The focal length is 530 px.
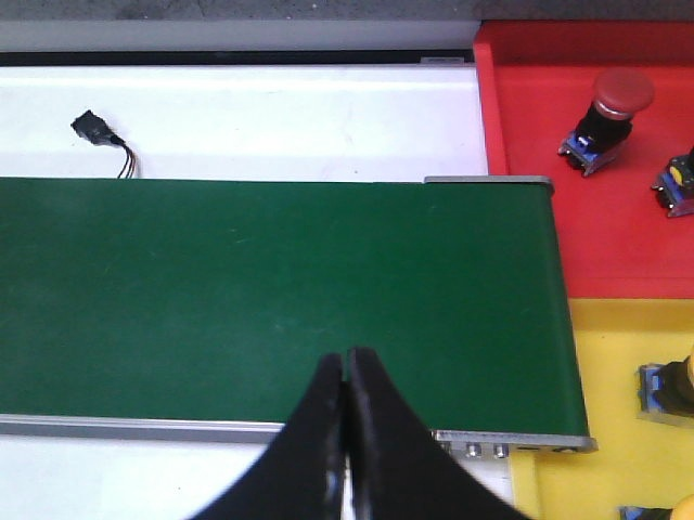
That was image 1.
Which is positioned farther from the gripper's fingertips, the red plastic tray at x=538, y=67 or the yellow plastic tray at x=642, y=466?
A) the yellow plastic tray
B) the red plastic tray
B) the red plastic tray
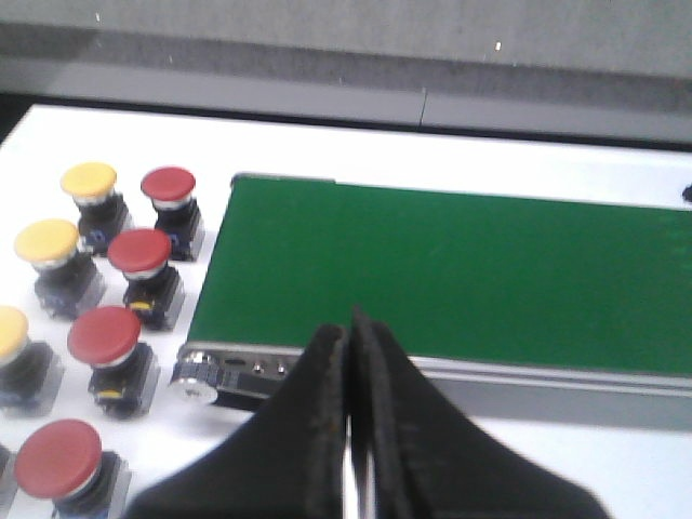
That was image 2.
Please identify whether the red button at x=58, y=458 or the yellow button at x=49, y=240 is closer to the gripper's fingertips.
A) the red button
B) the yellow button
A) the red button
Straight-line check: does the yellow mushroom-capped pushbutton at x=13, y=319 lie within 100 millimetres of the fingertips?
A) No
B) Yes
A) No
